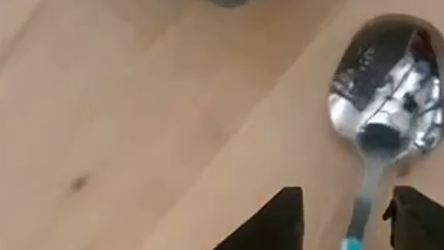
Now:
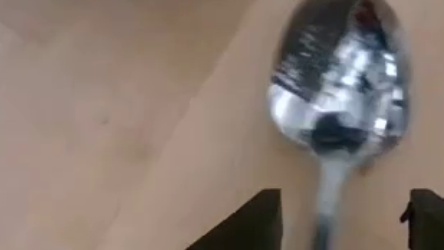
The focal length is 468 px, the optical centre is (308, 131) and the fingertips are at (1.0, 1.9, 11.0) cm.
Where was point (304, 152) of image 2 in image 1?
[353, 151]
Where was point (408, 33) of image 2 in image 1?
out of view
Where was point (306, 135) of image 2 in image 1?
[356, 137]
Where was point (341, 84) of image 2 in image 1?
[391, 98]
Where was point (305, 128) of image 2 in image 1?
[356, 131]
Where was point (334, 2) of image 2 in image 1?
[393, 29]
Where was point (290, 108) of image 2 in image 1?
[345, 113]
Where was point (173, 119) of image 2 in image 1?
[247, 113]
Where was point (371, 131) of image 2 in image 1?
[412, 141]
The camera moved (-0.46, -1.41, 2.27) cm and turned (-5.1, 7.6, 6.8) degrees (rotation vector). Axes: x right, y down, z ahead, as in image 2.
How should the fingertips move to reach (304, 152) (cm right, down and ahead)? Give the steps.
In image 1: (353, 151)
Lens distortion: small
With the camera's turn undone = (353, 151) rotated by (5.1, -7.6, -6.8) degrees = (290, 108)
Disparity in y = 108 - 152 = -44 px
Pixels from centre = 108 - 131 = -23 px
Depth = (focal length * move down - pixels from centre * move ahead) / disparity = (468 * (-1.41) - (-23) * 2.27) / (-44) = (-659.88 - (-52.21)) / (-44) = -607.67 / (-44) = 13.8 cm
Right of the camera = (x - centre x) * depth / focal length = (304 - 308) * 13.8 / 468 = -0.1 cm
Down from the camera = (y - centre y) * depth / focal length = (152 - 131) * 13.8 / 468 = 0.6 cm
Offset = (right, down, depth) - fingertips = (-0.1, 0.6, 13.8) - (1.0, 1.9, 11.0) = (-1.1, -1.3, 2.8) cm
If I closed now, would that point be between the fingertips? no
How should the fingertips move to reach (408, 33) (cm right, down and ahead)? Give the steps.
In image 1: out of view, so can't triangulate
Estimated depth ~ 14.4 cm
Right of the camera = (x - centre x) * depth / focal length = (408 - 308) * 14.4 / 468 = 3.1 cm
Down from the camera = (y - centre y) * depth / focal length = (33 - 131) * 14.4 / 468 = -3.0 cm
Offset = (right, down, depth) - fingertips = (3.1, -3.0, 14.4) - (1.0, 1.9, 11.0) = (2.1, -4.9, 3.4) cm
If I closed now, would that point be between the fingertips? no
